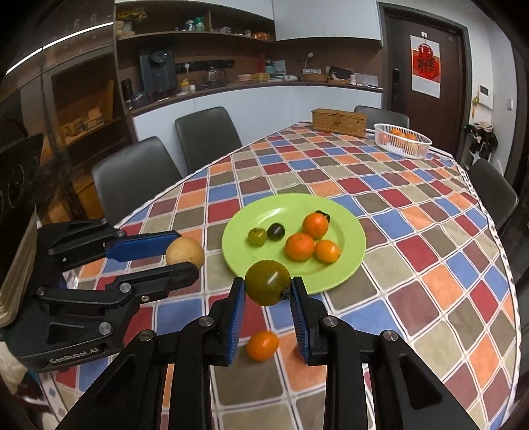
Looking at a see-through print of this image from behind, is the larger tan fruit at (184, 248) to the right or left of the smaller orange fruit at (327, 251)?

right

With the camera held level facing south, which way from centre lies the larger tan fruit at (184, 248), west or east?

east

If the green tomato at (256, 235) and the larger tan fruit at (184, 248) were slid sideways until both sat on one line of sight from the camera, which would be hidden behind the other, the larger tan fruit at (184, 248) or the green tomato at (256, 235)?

the green tomato

